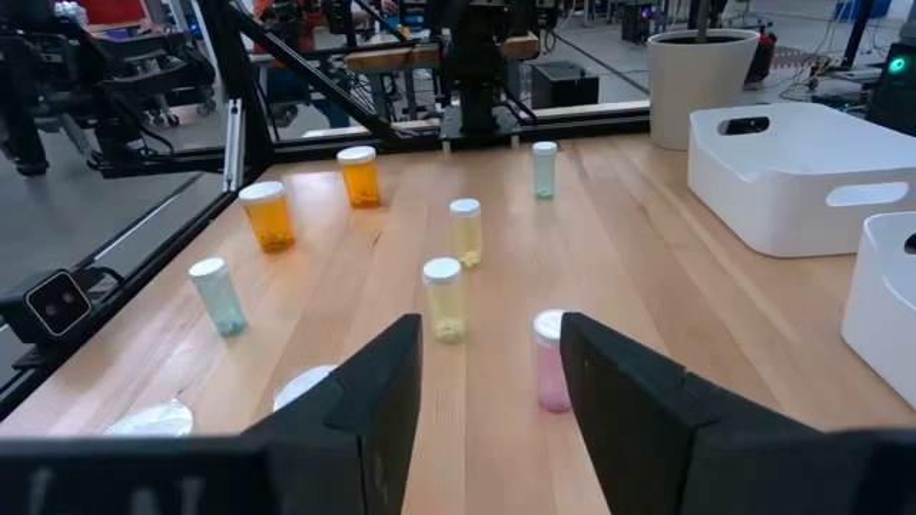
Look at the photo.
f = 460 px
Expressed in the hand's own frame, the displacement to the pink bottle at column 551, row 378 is 5cm right, 10cm down and 13cm forward.
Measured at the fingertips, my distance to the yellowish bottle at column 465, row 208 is 30cm.
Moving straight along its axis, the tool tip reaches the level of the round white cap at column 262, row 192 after 37cm.
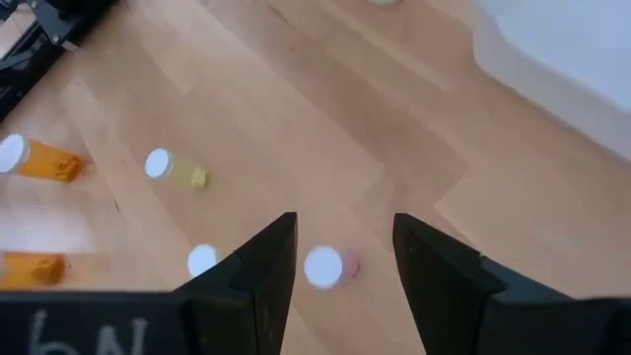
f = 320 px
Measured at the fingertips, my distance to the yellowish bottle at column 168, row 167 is 22cm.
